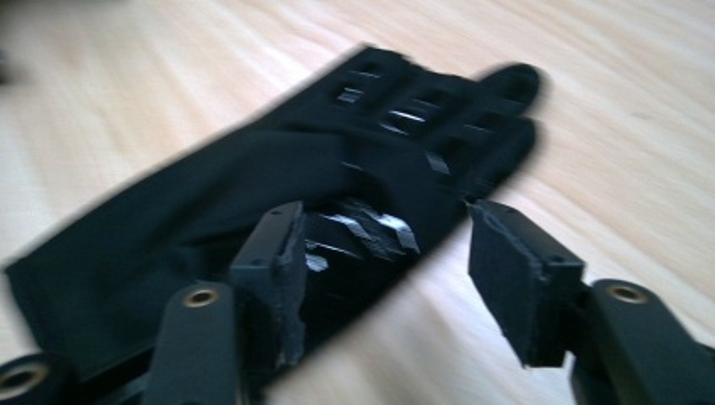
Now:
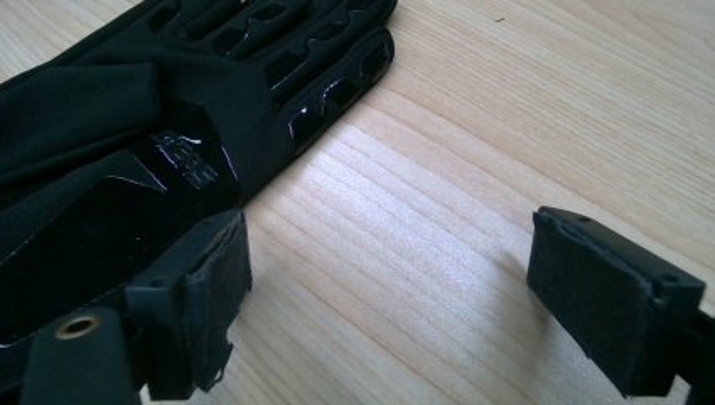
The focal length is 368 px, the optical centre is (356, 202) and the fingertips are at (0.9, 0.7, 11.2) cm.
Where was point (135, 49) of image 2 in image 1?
[320, 119]
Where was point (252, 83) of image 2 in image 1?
[423, 162]
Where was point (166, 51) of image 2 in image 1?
[346, 124]
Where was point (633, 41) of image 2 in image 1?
out of view
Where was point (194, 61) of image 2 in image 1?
[373, 135]
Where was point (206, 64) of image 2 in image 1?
[383, 139]
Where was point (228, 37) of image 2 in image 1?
[400, 117]
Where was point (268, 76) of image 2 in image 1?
[436, 157]
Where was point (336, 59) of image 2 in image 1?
[493, 147]
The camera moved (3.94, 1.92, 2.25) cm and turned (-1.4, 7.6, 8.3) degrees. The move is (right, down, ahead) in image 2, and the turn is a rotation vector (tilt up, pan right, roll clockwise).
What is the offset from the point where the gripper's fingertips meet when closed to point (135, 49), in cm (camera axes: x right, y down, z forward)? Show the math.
In image 1: (320, 119)
Lens distortion: small
Without the rotation = (320, 119) rotated by (1.4, -7.6, -8.3) degrees = (257, 117)
Parallax in x = 257 - 135 = 122 px
Pixels from centre = 257 - 356 = -99 px
Depth = (focal length * move right - pixels from centre * move ahead) / parallax = (368 * 3.94 - (-99) * 2.25) / 122 = (1449.92 - (-222.75)) / 122 = 1672.67 / 122 = 13.7 cm
Right of the camera = (x - centre x) * depth / focal length = (135 - 356) * 13.7 / 368 = -8.2 cm
Down from the camera = (y - centre y) * depth / focal length = (49 - 202) * 13.7 / 368 = -5.7 cm
Offset = (right, down, depth) - fingertips = (-8.2, -5.7, 13.7) - (0.9, 0.7, 11.2) = (-9.1, -6.4, 2.5) cm
Would the fingertips close on that exact spot? no
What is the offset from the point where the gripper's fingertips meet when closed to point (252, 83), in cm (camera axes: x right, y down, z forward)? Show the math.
In image 1: (423, 162)
Lens distortion: small
Without the rotation = (423, 162) rotated by (1.4, -7.6, -8.3) degrees = (367, 148)
Parallax in x = 367 - 252 = 115 px
Pixels from centre = 367 - 356 = 11 px
Depth = (focal length * move right - pixels from centre * move ahead) / parallax = (368 * 3.94 - 11 * 2.25) / 115 = (1449.92 - 24.75) / 115 = 1425.17 / 115 = 12.4 cm
Right of the camera = (x - centre x) * depth / focal length = (252 - 356) * 12.4 / 368 = -3.5 cm
Down from the camera = (y - centre y) * depth / focal length = (83 - 202) * 12.4 / 368 = -4.0 cm
Offset = (right, down, depth) - fingertips = (-3.5, -4.0, 12.4) - (0.9, 0.7, 11.2) = (-4.4, -4.7, 1.2) cm
Would the fingertips close on that exact spot? no
